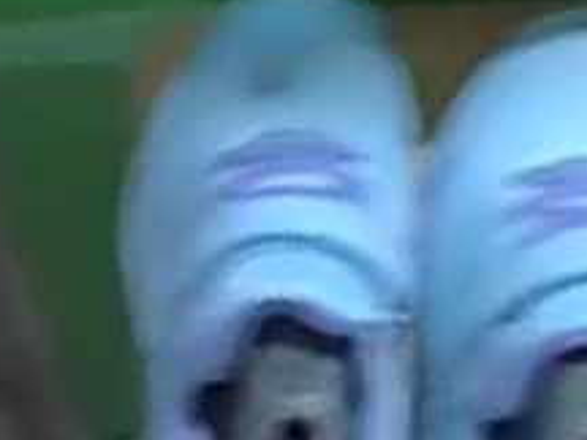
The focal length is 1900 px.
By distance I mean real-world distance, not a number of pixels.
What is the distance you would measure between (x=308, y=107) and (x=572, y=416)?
12.2 centimetres

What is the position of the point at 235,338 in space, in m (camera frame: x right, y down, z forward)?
(-0.014, 0.028, 0.454)

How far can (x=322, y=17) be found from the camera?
55.3 cm

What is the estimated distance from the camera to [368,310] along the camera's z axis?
18.15 inches

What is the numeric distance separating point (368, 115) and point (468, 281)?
0.063 m

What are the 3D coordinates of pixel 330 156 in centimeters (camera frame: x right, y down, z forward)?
(1.0, -1.7, 51.9)

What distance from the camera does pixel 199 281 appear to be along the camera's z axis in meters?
0.473

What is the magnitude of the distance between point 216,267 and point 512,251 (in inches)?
3.33

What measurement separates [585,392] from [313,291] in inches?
2.86

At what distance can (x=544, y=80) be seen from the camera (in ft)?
1.811

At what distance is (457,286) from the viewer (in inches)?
19.97

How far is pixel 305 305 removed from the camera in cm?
45.2

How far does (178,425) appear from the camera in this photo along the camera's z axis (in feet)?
1.572

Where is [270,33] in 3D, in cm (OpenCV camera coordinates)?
(-0.7, -5.3, 54.1)

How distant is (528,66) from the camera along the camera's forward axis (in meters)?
0.551

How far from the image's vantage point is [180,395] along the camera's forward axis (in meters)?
0.477

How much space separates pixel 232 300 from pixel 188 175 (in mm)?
72

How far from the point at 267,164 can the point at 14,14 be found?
10.0 centimetres
